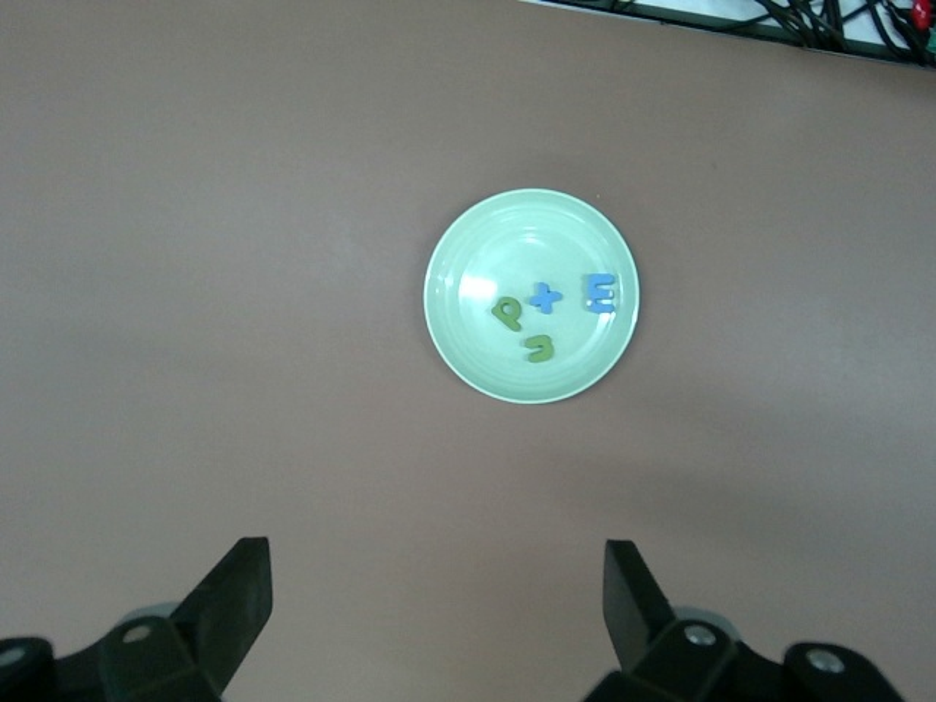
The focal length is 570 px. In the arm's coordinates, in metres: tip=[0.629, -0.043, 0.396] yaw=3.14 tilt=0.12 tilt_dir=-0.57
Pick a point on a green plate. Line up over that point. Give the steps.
Green plate: at (524, 344)
Where the gripper would land: (504, 409)
Gap right in the image ≈ 0.021 m
Gap up in the image ≈ 0.064 m
Image right, in the arm's axes = (cos(yaw), sin(yaw)) = (cos(3.14), sin(3.14)) = (-1.000, 0.002)
Image up, in the arm's axes = (-sin(yaw), cos(yaw)) = (-0.002, -1.000)
Move = gap right × image right + gap up × image up = 0.021 × (-1.000, 0.002) + 0.064 × (-0.002, -1.000) = (-0.021, -0.064) m
Goal = tip + move = (0.629, -0.043) + (-0.021, -0.064) = (0.608, -0.107) m
Length of the move = √((-0.021)² + (-0.064)²) = 0.067 m
Lined up to begin with (within 0.02 m)? 0.067 ≥ 0.02, so no
